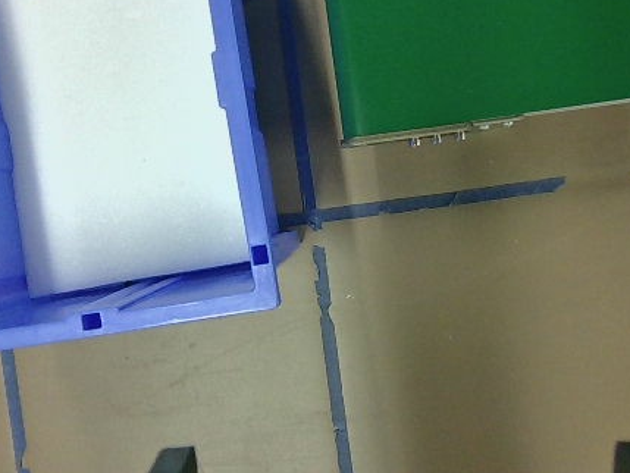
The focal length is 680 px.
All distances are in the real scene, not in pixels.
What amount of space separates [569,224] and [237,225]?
0.235m

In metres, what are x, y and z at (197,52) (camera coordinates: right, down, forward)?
(-0.080, -0.126, 0.466)

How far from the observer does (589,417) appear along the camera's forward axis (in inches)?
19.12

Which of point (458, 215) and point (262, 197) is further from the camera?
point (458, 215)

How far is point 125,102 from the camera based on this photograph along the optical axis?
47.3cm

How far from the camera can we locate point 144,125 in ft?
1.549

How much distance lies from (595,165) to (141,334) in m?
0.352

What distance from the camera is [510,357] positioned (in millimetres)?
488

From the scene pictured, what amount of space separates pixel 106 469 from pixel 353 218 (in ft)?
0.865

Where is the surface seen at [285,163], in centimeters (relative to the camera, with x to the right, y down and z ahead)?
(-2.1, -5.3, 49.3)

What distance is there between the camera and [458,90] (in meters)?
0.412

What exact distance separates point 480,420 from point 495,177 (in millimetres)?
177

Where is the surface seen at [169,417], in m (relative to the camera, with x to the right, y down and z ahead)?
(-0.108, 0.134, 0.515)

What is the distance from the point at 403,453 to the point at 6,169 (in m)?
0.345

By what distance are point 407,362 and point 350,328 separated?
0.048 meters

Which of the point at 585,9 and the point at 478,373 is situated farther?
the point at 478,373

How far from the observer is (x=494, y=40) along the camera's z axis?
0.409m

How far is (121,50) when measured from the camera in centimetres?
47.2

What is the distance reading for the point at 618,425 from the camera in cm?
48.4

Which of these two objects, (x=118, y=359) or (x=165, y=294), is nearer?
(x=165, y=294)

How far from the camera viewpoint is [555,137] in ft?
1.554
